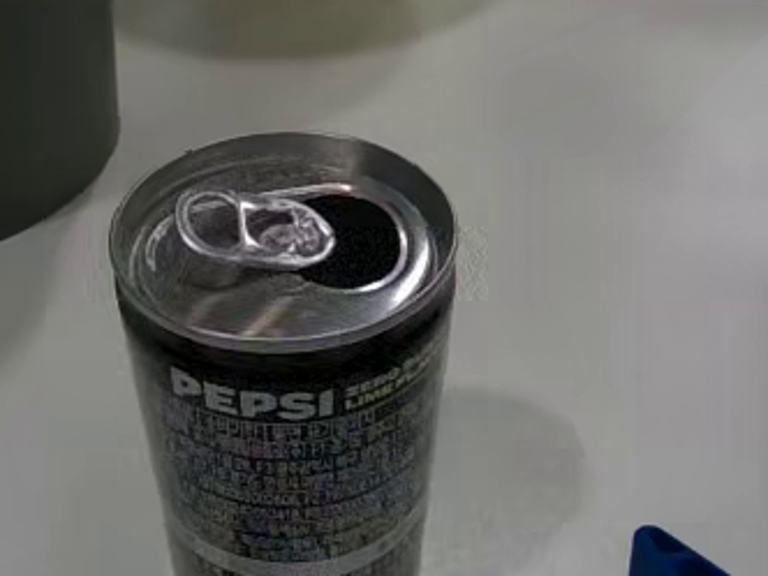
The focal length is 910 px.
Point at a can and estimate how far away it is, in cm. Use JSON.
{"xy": [285, 338], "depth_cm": 12.4}
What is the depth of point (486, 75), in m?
0.385
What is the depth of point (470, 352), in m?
0.264
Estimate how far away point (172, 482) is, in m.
0.154
